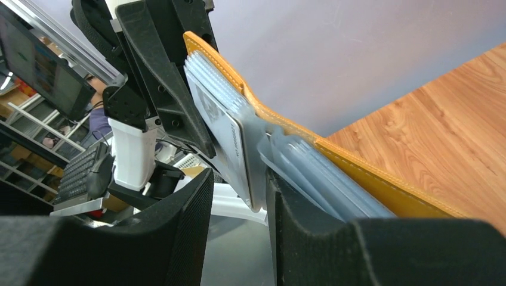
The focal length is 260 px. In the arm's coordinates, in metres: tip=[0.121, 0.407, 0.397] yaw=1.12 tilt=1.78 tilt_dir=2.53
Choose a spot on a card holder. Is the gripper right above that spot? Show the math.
Card holder: pixel (403, 201)
Where the gripper would land: (240, 175)
Gap right in the image ~ 0.067 m
Gap up in the image ~ -0.045 m
Image right, in the arm's axes = (cos(yaw), sin(yaw)) = (cos(1.12), sin(1.12)) = (0.436, 0.900)
Image up, in the arm's axes = (-sin(yaw), cos(yaw)) = (-0.900, 0.436)
Move = gap right * image right + gap up * image up = 0.067 * (0.436, 0.900) + (-0.045) * (-0.900, 0.436) = (0.070, 0.041) m
New position = tip + move = (0.121, 0.407) + (0.070, 0.041) = (0.191, 0.448) m
Distance to move = sqrt(0.070**2 + 0.041**2) = 0.081 m
Lined up (within 0.02 m)? 0.081 >= 0.02, so no
